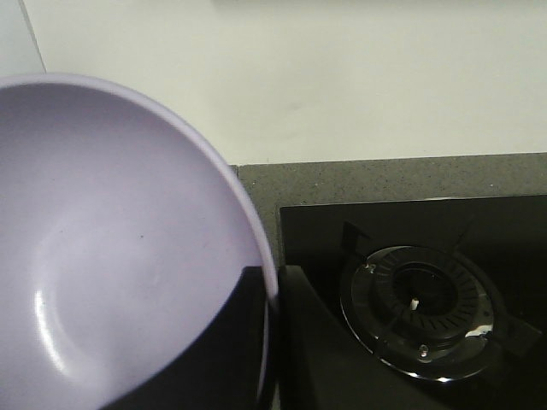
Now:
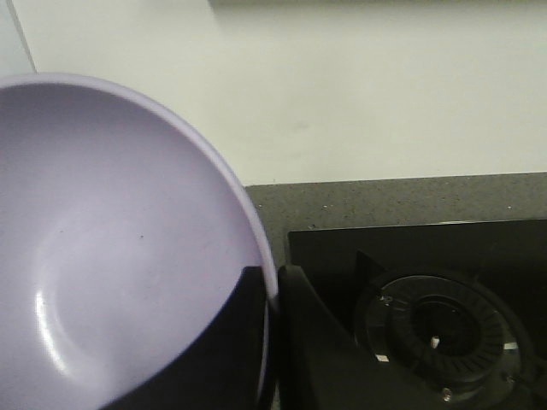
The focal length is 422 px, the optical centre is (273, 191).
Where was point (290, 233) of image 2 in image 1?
[281, 209]
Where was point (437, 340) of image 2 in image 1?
[416, 302]
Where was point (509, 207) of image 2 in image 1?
[491, 184]
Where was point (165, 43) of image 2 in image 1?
[163, 25]
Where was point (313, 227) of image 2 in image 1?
[304, 203]
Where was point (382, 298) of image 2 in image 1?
[367, 266]
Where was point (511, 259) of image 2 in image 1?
[490, 232]
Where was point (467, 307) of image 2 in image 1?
[446, 273]
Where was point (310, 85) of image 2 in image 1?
[302, 67]
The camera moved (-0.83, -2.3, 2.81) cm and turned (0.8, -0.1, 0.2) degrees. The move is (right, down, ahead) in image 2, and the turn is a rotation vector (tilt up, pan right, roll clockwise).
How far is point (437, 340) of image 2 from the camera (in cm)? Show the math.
In image 1: (416, 302)
Lens distortion: small
Without the rotation = (416, 302) rotated by (-0.8, 0.1, -0.2) degrees = (418, 308)
Disparity in y = 308 − 340 = -32 px
Pixels from centre = 308 − 191 = 117 px
Depth = (focal length × move down − pixels from centre × move ahead) ÷ disparity = (422 × (-2.3) − 117 × 2.81) ÷ (-32) = (-970.6 − 328.77) ÷ (-32) = -1299.37 ÷ (-32) = 40.6 cm
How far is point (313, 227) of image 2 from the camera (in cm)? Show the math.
In image 1: (304, 203)
Lens distortion: small
Without the rotation = (304, 203) rotated by (-0.8, 0.1, -0.2) degrees = (305, 209)
Disparity in y = 209 − 227 = -18 px
Pixels from centre = 209 − 191 = 18 px
Depth = (focal length × move down − pixels from centre × move ahead) ÷ disparity = (422 × (-2.3) − 18 × 2.81) ÷ (-18) = (-970.6 − 50.58) ÷ (-18) = -1021.18 ÷ (-18) = 56.7 cm
